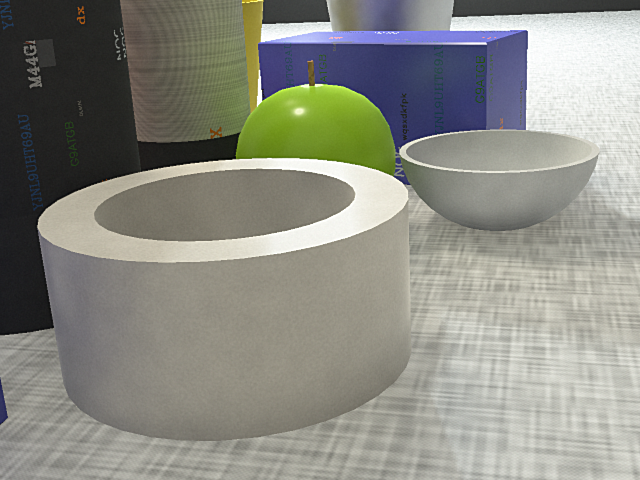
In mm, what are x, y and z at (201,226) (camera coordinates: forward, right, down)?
(287, -40, -5)

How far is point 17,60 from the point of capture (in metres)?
0.256

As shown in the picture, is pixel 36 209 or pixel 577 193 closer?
pixel 36 209

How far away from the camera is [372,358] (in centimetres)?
22.4

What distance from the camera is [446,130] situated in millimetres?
416

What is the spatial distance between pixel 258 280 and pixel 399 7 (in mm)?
361

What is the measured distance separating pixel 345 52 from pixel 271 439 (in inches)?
10.49

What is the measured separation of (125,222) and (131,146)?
0.144 feet

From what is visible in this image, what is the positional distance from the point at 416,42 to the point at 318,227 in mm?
221

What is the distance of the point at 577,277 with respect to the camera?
303mm

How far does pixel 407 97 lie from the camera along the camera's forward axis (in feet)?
1.384

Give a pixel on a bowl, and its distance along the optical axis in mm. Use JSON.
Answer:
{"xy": [498, 190], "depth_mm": 330}

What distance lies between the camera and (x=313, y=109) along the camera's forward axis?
33.5cm

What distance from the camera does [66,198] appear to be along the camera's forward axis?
258 millimetres

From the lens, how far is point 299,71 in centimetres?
45.0

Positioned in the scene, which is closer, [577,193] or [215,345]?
[215,345]

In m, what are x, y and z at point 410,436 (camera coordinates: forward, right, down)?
(0.209, 0.023, 0.049)

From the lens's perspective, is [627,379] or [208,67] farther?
[208,67]
